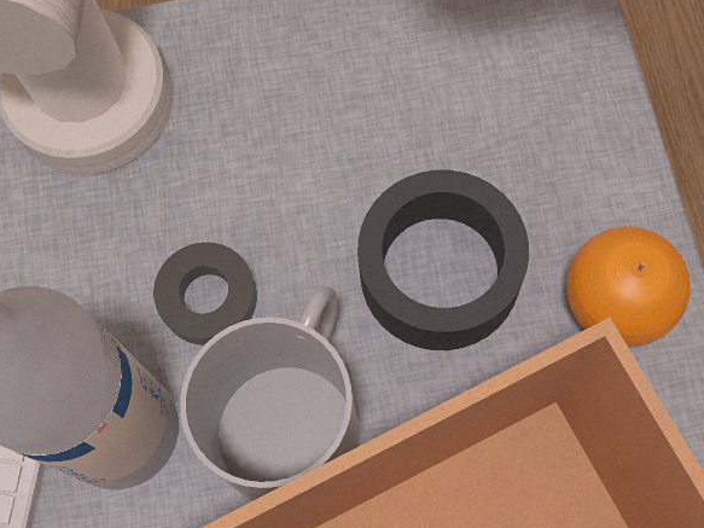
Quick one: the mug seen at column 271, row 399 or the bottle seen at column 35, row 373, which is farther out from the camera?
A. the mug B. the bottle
A. the mug

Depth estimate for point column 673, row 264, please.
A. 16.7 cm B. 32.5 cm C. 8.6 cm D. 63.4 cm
D. 63.4 cm

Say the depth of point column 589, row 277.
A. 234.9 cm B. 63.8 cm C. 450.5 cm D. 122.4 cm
B. 63.8 cm

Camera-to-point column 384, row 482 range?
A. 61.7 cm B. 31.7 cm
A. 61.7 cm

